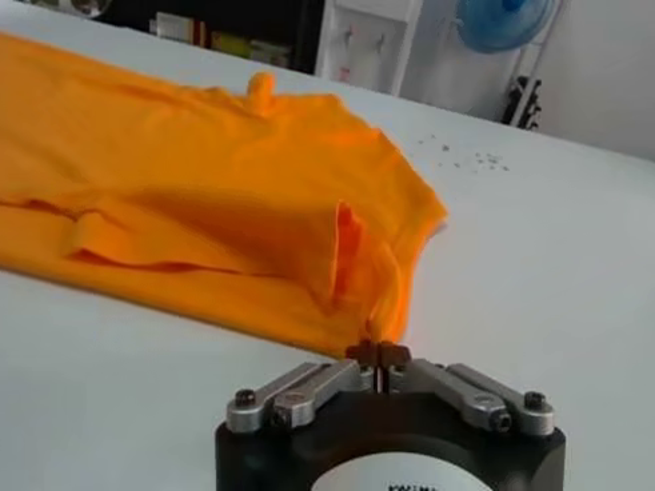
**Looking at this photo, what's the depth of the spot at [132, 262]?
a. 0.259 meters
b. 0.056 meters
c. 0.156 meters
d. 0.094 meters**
a. 0.259 meters

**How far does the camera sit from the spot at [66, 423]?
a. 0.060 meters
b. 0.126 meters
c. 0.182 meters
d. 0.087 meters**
c. 0.182 meters

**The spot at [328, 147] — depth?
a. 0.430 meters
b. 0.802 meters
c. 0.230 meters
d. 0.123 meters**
a. 0.430 meters

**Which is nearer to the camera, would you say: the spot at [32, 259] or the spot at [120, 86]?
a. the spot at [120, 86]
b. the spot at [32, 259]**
b. the spot at [32, 259]

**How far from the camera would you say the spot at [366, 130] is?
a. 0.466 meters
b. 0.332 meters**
a. 0.466 meters

